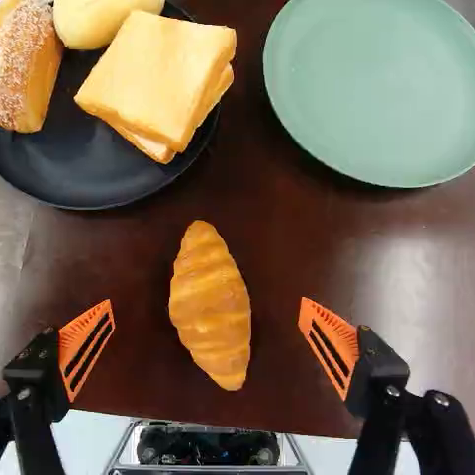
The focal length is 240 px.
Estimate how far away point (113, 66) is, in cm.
20.9
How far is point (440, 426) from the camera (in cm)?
8.7
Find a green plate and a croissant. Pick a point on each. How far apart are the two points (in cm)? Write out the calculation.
Green plate: pixel (385, 86), depth ≈ 24.3 cm
Croissant: pixel (209, 304), depth ≈ 17.9 cm
Difference in the image plane ≈ 28.4 cm
Depth difference = 24.3 - 17.9 = 6.4 cm
Distance = √(difference in the image plane² + depth difference²) = √(28.4² + 6.4²) = 29.1 cm
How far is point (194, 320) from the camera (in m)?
0.18
